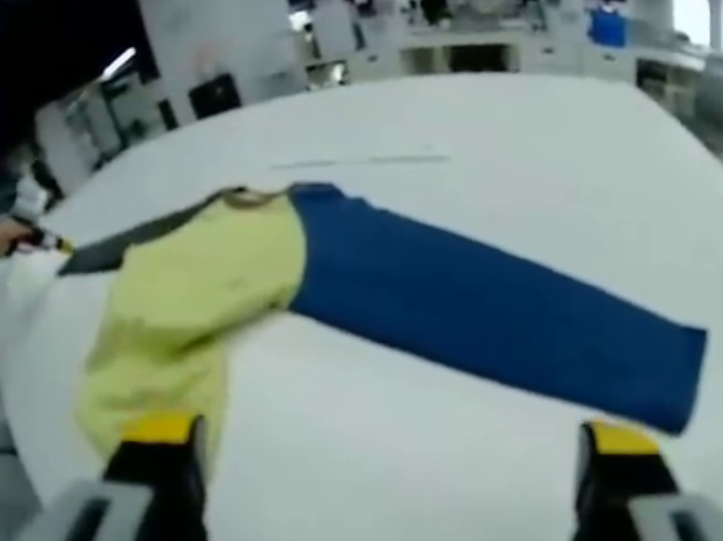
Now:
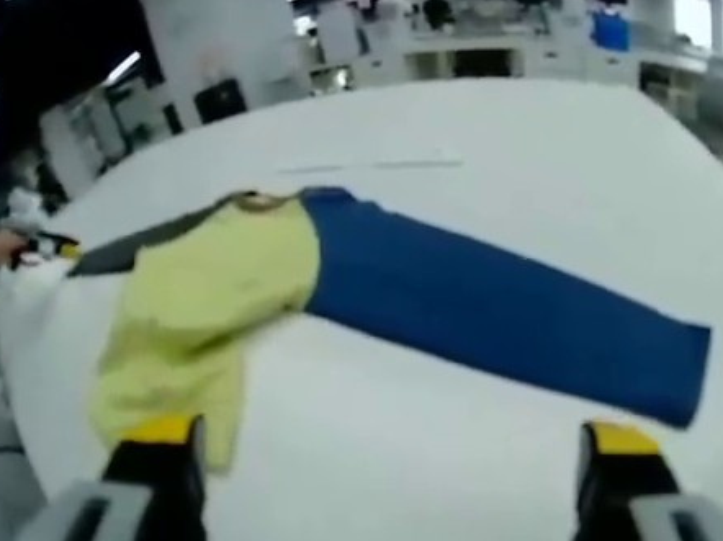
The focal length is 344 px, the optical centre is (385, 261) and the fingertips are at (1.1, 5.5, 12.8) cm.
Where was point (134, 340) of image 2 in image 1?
[122, 339]
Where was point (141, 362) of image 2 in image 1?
[128, 361]
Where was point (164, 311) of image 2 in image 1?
[150, 310]
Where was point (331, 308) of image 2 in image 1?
[316, 307]
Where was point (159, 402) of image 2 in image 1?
[144, 403]
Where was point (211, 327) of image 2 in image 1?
[196, 327]
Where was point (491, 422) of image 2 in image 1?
[479, 426]
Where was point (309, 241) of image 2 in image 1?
[297, 238]
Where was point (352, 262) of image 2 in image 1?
[339, 260]
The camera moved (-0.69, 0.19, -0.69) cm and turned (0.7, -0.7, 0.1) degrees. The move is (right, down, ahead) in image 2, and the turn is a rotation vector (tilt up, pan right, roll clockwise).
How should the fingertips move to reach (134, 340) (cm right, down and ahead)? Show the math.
In image 1: (122, 339)
Lens distortion: too large to triangulate
Depth ≈ 23.3 cm
Right of the camera ≈ -21.5 cm
Down from the camera ≈ 6.8 cm
Offset = (right, down, depth) - fingertips = (-21.5, 6.8, 23.3) - (1.1, 5.5, 12.8) = (-22.6, 1.3, 10.5) cm
Would the fingertips close on that exact spot? no
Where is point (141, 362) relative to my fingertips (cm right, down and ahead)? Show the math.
In image 1: (128, 361)
Lens distortion: too large to triangulate
Depth ≈ 23.3 cm
Right of the camera ≈ -21.0 cm
Down from the camera ≈ 8.7 cm
Offset = (right, down, depth) - fingertips = (-21.0, 8.7, 23.3) - (1.1, 5.5, 12.8) = (-22.1, 3.2, 10.5) cm
Would the fingertips close on that exact spot? no
